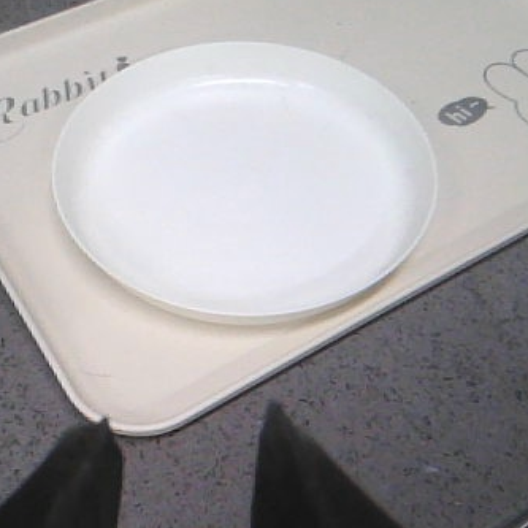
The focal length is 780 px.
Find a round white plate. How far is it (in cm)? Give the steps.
Pixel: (241, 179)
Endpoints: (54, 183), (435, 183)
Span in the image = 435 - 54 = 381 px
Actual span ≈ 18.1 cm
Distance from the camera = focal length · actual span / span in the image = 780 · 18.1 / 381 = 37.1 cm
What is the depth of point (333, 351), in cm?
33.5
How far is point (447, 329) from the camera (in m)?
0.341
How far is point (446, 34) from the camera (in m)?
0.460
